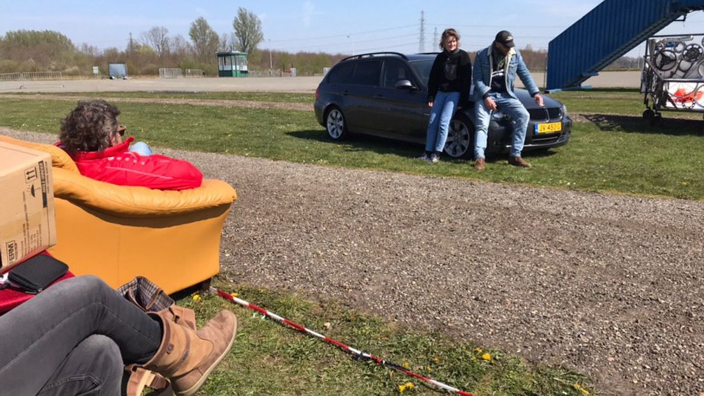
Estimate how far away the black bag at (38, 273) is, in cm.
222.1
